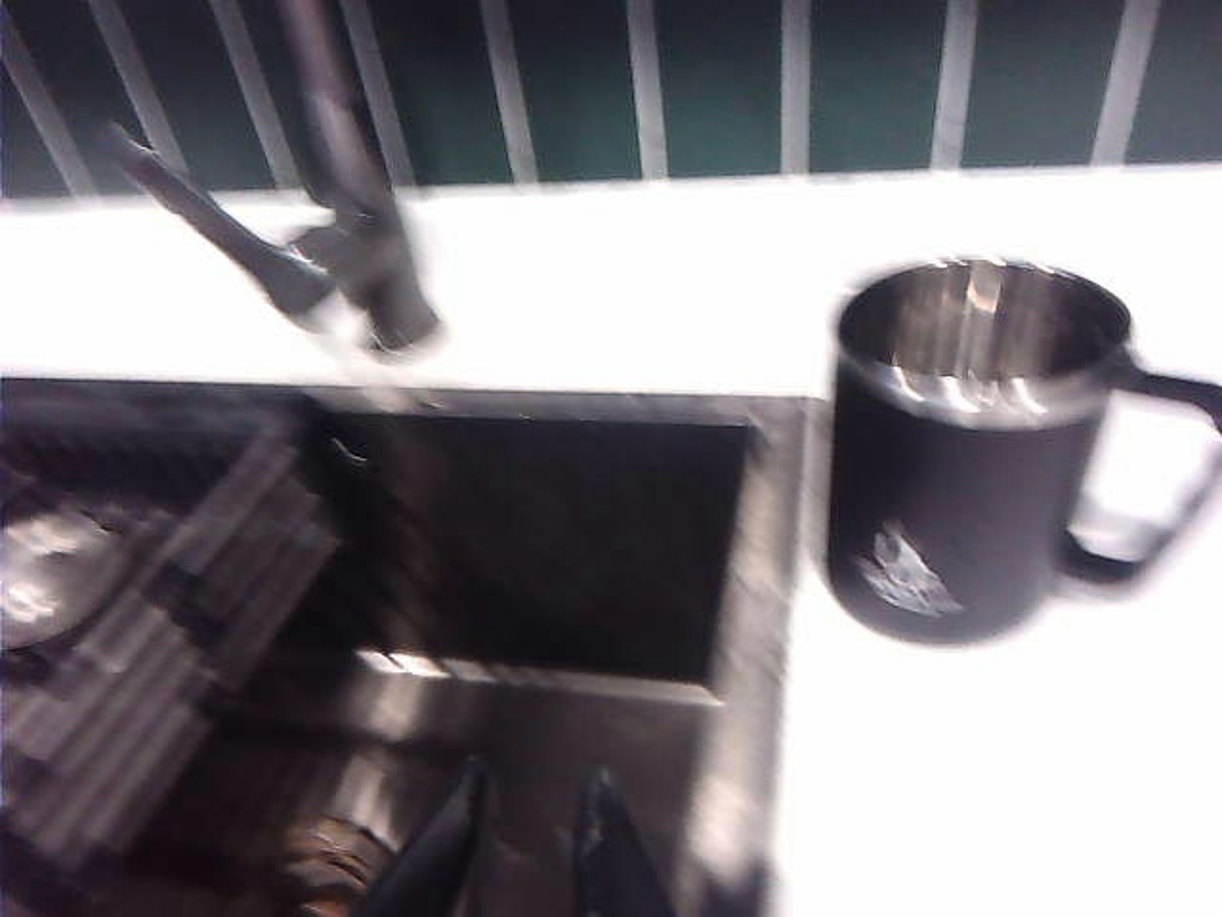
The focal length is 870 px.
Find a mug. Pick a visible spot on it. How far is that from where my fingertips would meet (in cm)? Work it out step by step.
Where the fingertips would meet: pixel (540, 794), depth: about 9.6 cm
Mug: pixel (970, 447), depth: about 23.3 cm
Ahead = object depth - fingertip depth = 23.3 - 9.6 = 13.7 cm
Right of the fingertips: about 10.2 cm
Down from the fingertips: about -3.9 cm
Straight-line distance = sqrt(ahead^2 + right^2 + down^2) = sqrt(13.7^2 + 10.2^2 + (-3.9)^2) = 17.5 cm
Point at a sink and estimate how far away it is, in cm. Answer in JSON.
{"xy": [552, 535], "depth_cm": 46.8}
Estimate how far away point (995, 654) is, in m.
0.29
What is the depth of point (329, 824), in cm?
49.5
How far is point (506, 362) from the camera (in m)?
0.47
